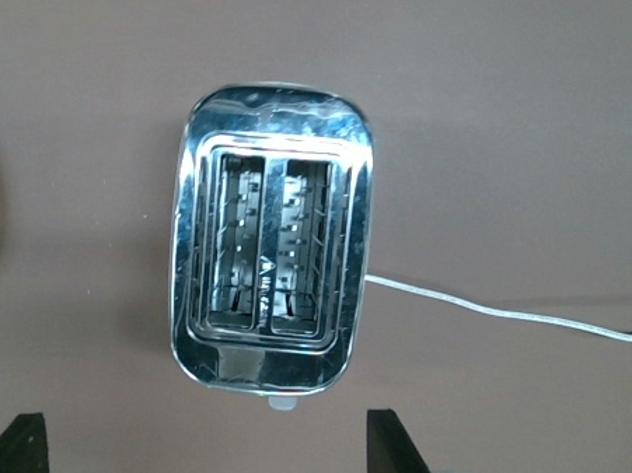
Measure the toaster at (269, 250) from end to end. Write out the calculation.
True size ≈ 24.9 cm
Edge pixels: (258, 393), (282, 85)
Size in the image = √((282 − 258)² + (393 − 85)²) = 309 px
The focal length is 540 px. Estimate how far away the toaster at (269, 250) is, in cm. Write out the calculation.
Depth = focal length × true size ÷ size in the image = 540 × 24.9 ÷ 309 = 43.5 cm
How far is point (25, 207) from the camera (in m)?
0.621
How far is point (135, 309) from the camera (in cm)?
62.4
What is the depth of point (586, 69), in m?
0.575
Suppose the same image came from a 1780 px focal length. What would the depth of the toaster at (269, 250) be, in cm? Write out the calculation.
Depth = focal length × true size ÷ size in the image = 1780 × 24.9 ÷ 309 = 143.4 cm
